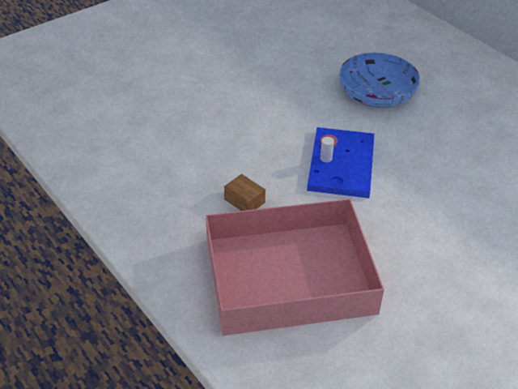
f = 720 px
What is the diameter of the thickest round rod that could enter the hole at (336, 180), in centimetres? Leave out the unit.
2.2
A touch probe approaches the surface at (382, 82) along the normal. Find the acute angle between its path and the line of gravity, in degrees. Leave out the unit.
0
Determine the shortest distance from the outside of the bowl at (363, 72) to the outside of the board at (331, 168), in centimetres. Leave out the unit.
7.6
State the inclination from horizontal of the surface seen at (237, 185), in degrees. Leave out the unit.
0
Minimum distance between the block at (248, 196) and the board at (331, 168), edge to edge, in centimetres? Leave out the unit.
8.1
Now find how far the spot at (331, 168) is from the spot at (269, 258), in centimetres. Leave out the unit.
23.4
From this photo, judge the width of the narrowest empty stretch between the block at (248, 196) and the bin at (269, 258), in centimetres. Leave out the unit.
4.4
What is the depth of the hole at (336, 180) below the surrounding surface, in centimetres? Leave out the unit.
0.4
